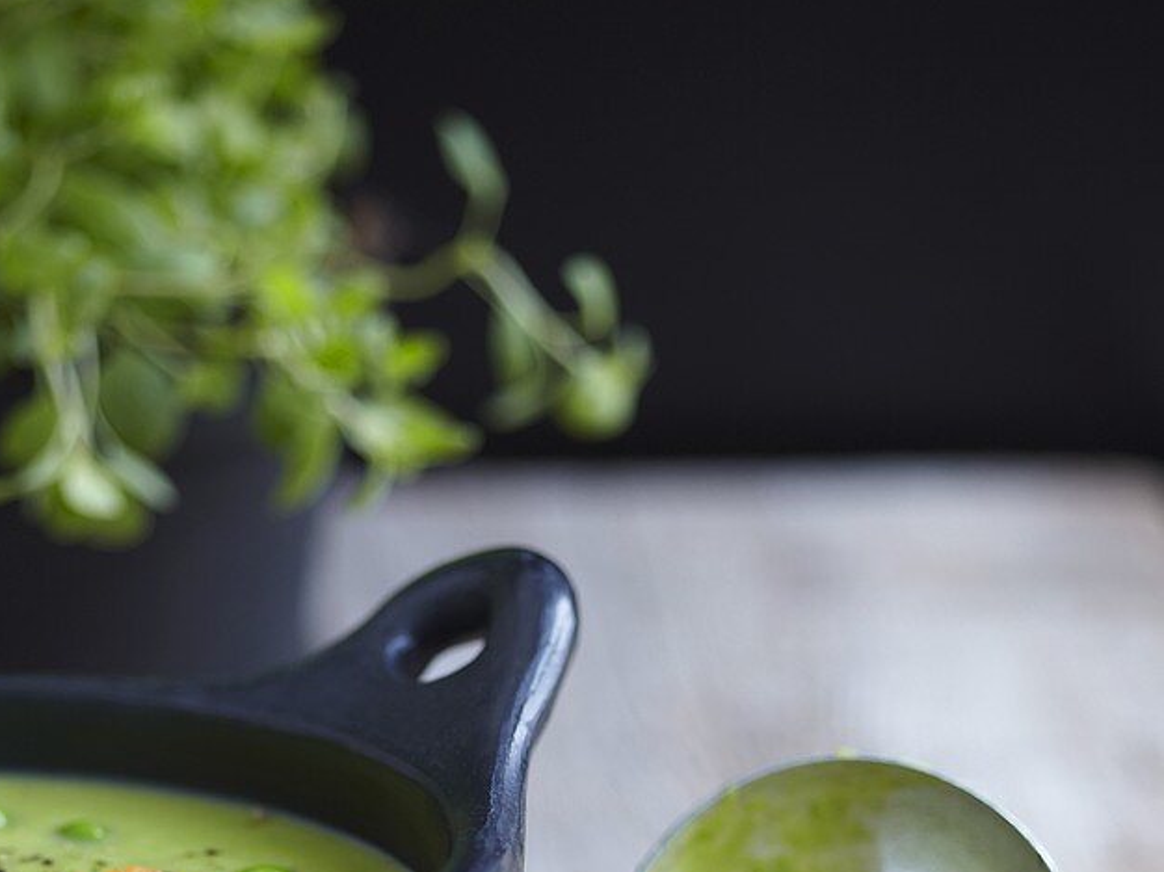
Query: Checking: how far is the pot handle near (x=450, y=703) from the green leaf near (x=408, y=434)?
Result: ~25.6 centimeters
Query: Assess if the pot handle near (x=450, y=703) is at a larger distance from the camera than the green leaf near (x=408, y=434).
Result: No
Query: How far from the surface at (x=237, y=205) is the surface at (x=212, y=575)?
Result: ~10.2 centimeters
Query: Estimate how far from the lens the surface at (x=237, y=205) is.
Result: ~96.5 centimeters
Query: From the camera, how far is the surface at (x=767, y=605)?
Result: ~128.0 centimeters
Query: Based on this photo, what's the distance between the surface at (x=767, y=605) and the surface at (x=214, y=307)?
Result: ~36.2 centimeters
Query: Does the surface at (x=212, y=575) sit beyond the 60 centimeters mark from the camera?
Result: Yes
